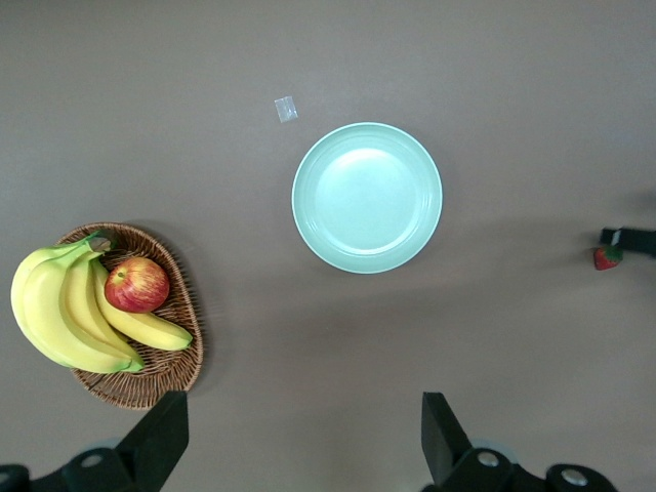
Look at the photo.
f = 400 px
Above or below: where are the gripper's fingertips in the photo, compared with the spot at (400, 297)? below
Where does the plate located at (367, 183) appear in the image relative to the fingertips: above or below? above
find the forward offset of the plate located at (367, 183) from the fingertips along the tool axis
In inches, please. 15.1 inches
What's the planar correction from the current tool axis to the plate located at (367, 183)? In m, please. 0.058 metres to the right and 0.118 metres up
